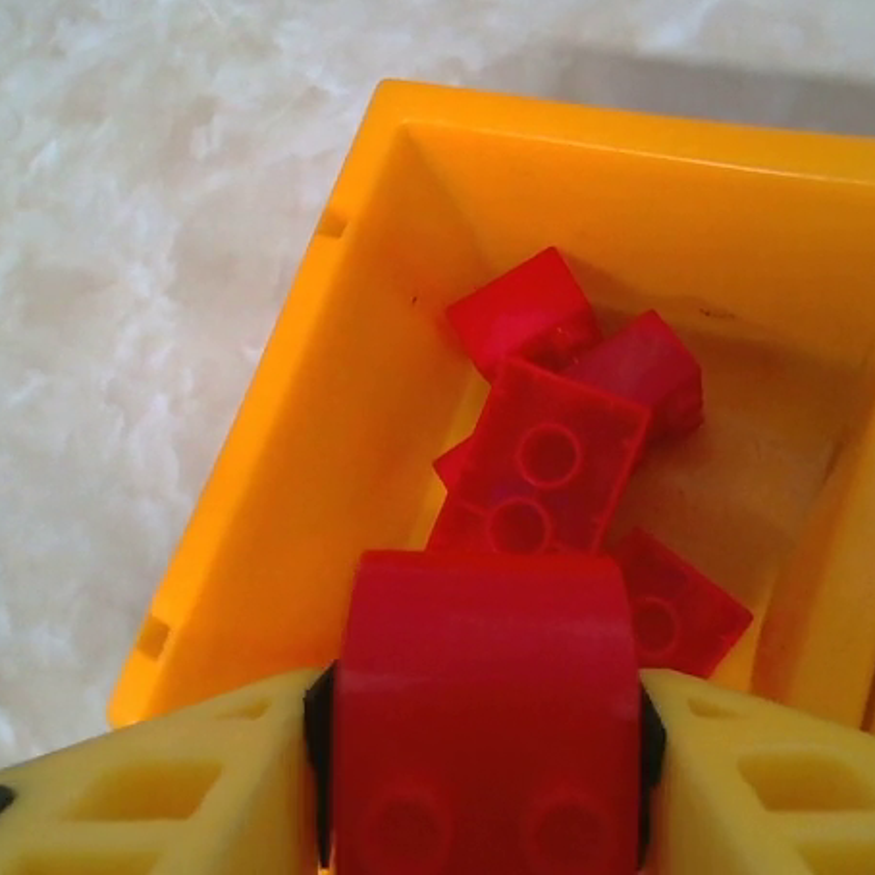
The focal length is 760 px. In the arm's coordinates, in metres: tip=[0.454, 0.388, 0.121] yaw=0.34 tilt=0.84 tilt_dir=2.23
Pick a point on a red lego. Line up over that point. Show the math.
Red lego: at (486, 683)
Going straight down, the gripper lands at: (481, 707)
Gap right in the image ≈ 0.007 m
Gap up in the image ≈ 0.002 m
Image right, in the arm's axes = (cos(yaw), sin(yaw)) = (cos(0.34), sin(0.34)) = (0.943, 0.333)
Image up, in the arm's axes = (-sin(yaw), cos(yaw)) = (-0.333, 0.943)
Move = gap right × image right + gap up × image up = 0.007 × (0.943, 0.333) + 0.002 × (-0.333, 0.943) = (0.006, 0.004) m
Goal = tip + move = (0.454, 0.388) + (0.006, 0.004) = (0.460, 0.392) m
Distance to move = √(0.006² + 0.004²) = 0.007 m
Lined up before moving (within 0.02 m)? 0.007 < 0.02, so yes
